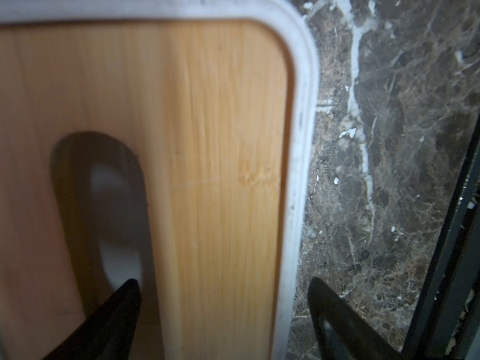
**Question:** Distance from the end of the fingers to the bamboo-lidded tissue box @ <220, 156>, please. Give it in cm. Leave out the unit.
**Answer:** 6.6

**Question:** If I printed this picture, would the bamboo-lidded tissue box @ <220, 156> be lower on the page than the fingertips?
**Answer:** no

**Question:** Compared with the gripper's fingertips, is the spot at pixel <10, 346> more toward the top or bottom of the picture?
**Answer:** bottom

